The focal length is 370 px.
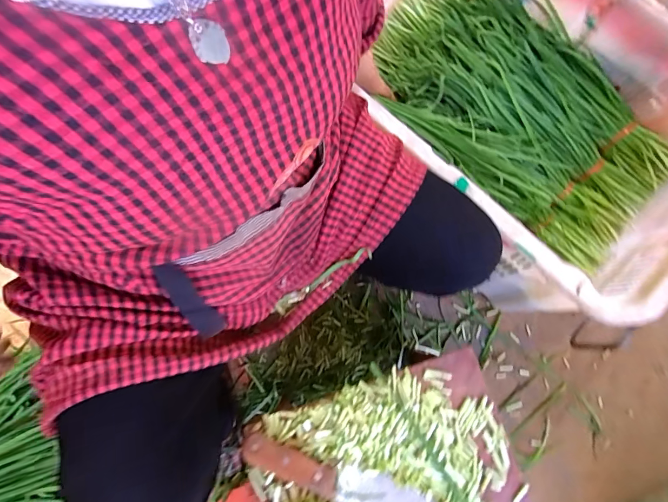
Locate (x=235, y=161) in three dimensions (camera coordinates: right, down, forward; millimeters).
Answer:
(-69, -63, 263)

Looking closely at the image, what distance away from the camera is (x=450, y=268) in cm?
49.4

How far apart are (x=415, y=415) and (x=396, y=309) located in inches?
12.48

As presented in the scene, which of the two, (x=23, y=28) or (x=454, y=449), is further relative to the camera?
(x=454, y=449)

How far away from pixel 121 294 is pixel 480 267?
41.8cm

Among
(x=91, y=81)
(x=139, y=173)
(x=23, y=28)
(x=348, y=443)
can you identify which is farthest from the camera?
(x=348, y=443)

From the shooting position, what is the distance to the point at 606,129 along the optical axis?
633mm

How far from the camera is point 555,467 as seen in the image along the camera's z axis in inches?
28.44

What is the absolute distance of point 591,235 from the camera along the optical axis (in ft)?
2.08

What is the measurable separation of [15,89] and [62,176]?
0.145 ft

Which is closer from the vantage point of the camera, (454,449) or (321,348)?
(454,449)

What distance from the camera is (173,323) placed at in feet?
1.37

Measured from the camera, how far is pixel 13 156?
6.94 inches

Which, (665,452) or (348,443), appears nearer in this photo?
(348,443)

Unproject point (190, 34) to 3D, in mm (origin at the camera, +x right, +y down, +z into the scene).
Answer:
(-76, -114, 197)

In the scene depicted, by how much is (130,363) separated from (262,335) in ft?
0.47

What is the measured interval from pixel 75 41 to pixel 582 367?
0.93 metres

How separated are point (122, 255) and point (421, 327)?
2.035 feet

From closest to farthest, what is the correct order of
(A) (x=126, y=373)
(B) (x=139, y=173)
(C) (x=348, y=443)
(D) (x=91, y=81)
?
(D) (x=91, y=81) → (B) (x=139, y=173) → (A) (x=126, y=373) → (C) (x=348, y=443)

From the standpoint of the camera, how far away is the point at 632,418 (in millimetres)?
739

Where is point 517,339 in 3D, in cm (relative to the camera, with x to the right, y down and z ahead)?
(39.6, 19.1, 77.5)

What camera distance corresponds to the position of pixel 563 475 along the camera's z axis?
2.331ft

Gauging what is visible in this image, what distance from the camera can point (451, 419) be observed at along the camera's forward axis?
461 mm
